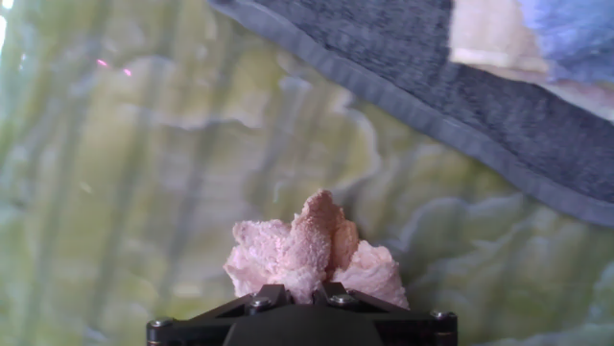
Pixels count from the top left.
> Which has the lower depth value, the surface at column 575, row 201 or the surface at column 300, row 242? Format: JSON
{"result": "surface at column 300, row 242"}
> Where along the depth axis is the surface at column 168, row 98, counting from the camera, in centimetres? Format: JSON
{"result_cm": 26.0}
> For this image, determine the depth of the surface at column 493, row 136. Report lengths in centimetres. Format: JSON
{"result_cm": 24.8}
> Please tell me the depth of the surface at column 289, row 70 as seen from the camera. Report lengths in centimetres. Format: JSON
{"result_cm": 25.5}
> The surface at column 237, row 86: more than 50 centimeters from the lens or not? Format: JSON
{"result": false}
